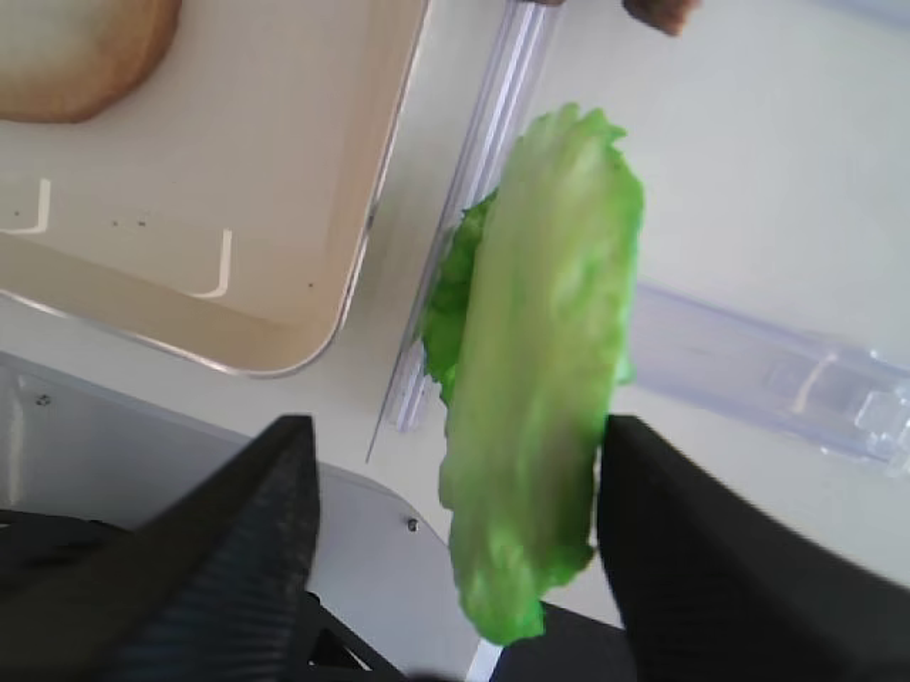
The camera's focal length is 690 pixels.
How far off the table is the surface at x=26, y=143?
It's 0 millimetres up.
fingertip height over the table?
I'd estimate 114 millimetres.
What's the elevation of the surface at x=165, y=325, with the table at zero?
It's 15 millimetres up.
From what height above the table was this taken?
The camera is at 223 millimetres.
